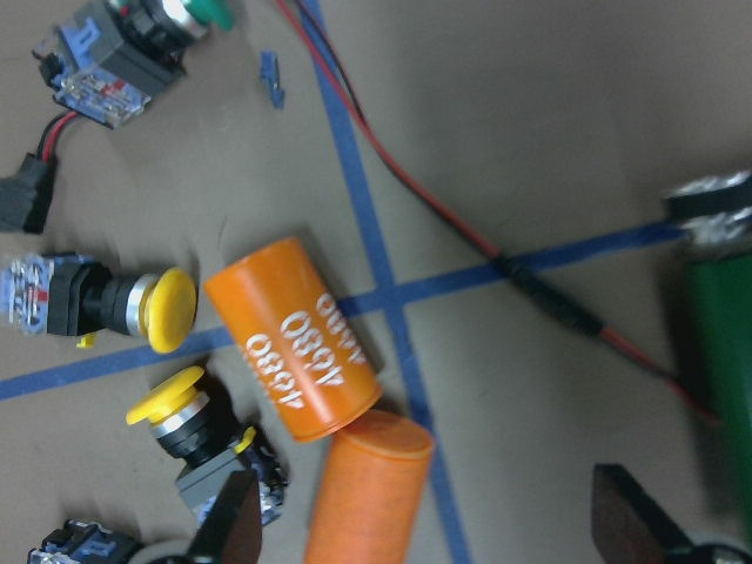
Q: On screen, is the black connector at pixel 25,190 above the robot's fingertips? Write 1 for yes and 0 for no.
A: 1
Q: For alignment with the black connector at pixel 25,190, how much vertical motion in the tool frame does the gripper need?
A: up by 3.5 inches
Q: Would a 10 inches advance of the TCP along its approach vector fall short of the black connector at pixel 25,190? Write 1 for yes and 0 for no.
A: 0
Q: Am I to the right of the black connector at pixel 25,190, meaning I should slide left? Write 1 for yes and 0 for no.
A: 1
